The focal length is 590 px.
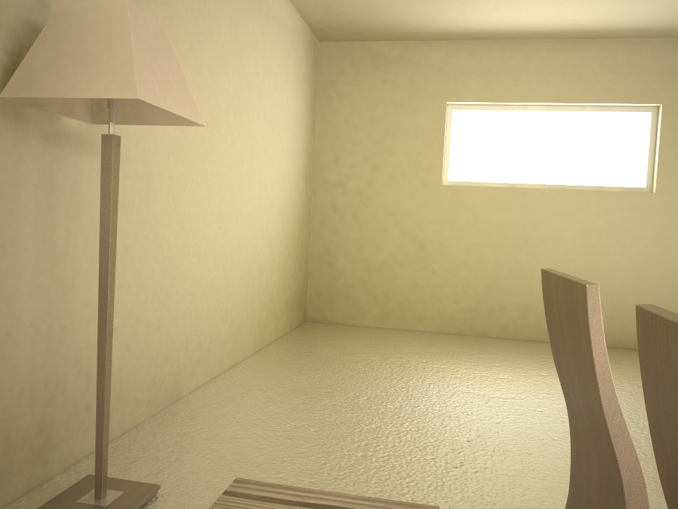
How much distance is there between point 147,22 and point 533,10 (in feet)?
13.2

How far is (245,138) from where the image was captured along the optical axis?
4280 millimetres

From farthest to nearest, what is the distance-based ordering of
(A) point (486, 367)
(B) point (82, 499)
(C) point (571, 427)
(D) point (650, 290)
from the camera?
(D) point (650, 290) → (A) point (486, 367) → (B) point (82, 499) → (C) point (571, 427)

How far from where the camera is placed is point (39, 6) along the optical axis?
215 centimetres

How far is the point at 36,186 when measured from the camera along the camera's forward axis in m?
2.19

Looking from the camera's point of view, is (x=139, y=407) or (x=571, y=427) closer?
(x=571, y=427)

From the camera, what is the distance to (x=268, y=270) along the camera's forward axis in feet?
16.3

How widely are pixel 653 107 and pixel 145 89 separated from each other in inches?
212

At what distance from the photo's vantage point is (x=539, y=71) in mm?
5809

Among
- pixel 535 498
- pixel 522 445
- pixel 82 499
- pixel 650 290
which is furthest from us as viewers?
pixel 650 290

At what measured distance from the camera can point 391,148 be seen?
6.13 metres

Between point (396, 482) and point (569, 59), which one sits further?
point (569, 59)

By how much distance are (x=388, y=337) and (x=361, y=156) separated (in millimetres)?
1913

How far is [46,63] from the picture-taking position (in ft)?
6.27

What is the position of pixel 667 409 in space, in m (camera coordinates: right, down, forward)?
(0.32, 0.15, 0.57)

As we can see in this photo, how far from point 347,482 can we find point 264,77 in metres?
3.22

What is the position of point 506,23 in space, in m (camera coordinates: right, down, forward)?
(1.54, -2.12, 5.40)

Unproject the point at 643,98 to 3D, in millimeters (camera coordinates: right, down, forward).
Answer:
(2926, -1496, 5635)

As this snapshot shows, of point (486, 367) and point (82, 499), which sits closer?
point (82, 499)

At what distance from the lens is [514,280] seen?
19.5ft

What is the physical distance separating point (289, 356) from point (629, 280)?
3.43 meters

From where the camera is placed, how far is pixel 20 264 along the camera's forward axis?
7.00 feet

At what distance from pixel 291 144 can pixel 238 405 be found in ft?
9.08
